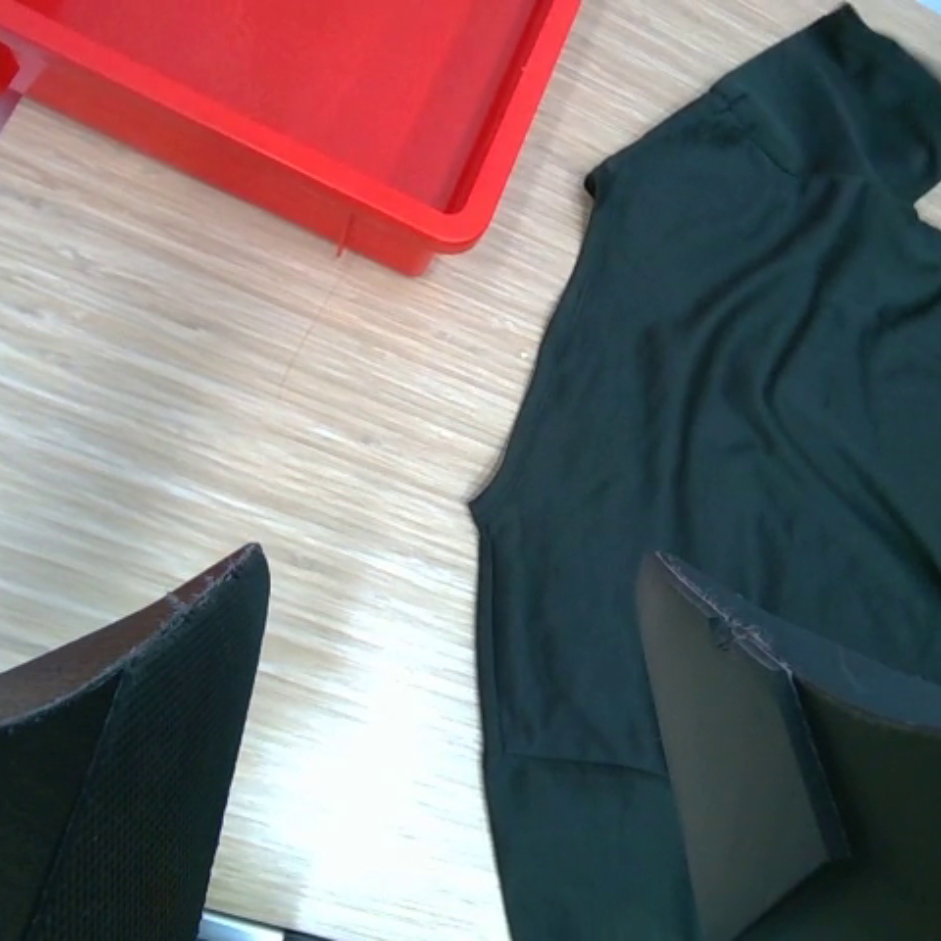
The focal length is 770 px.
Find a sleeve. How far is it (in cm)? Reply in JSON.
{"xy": [838, 102], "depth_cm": 51.2}
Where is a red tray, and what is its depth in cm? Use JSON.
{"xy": [367, 118], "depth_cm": 41.9}
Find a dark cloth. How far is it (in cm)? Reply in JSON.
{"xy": [798, 393], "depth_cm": 46.1}
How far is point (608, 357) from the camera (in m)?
0.43
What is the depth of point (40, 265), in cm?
35.9
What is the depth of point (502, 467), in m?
0.40
